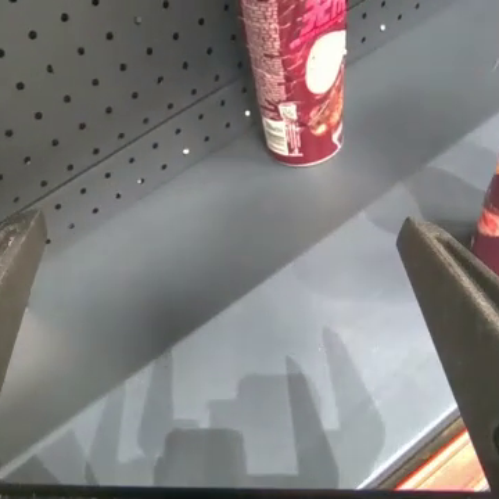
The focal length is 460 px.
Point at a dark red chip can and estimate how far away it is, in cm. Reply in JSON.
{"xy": [294, 28], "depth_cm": 30.7}
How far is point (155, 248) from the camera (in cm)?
38.1
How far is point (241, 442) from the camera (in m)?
0.267
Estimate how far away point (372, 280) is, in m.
0.313
